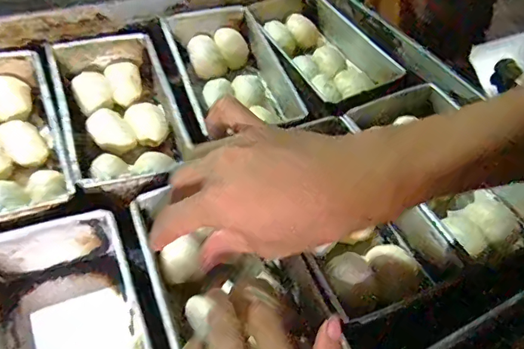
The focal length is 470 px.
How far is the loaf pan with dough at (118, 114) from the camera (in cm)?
44.9
